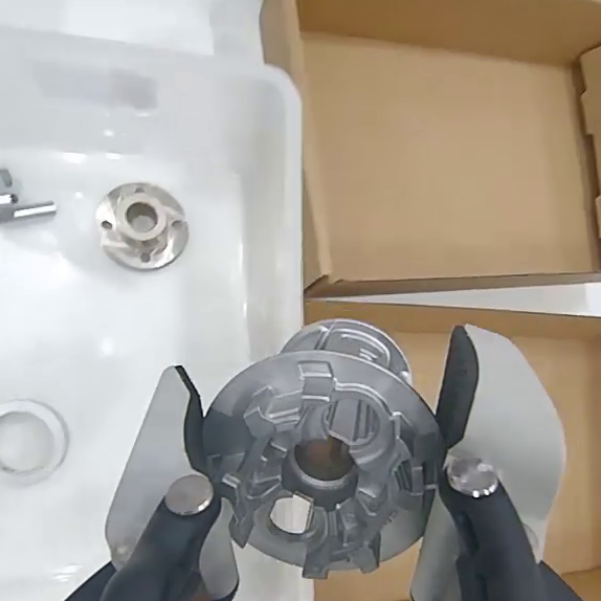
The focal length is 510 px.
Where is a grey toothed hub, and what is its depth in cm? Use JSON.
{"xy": [325, 426], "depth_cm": 11.0}
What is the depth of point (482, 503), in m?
0.085
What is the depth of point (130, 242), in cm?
31.3
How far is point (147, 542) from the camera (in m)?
0.081
